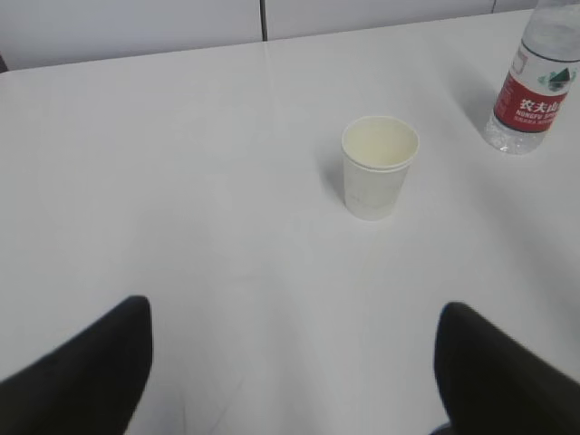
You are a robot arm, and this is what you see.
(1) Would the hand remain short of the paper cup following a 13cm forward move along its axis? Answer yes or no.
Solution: Yes
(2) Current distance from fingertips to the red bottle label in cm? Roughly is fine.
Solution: 44
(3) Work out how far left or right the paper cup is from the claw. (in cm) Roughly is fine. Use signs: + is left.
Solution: -8
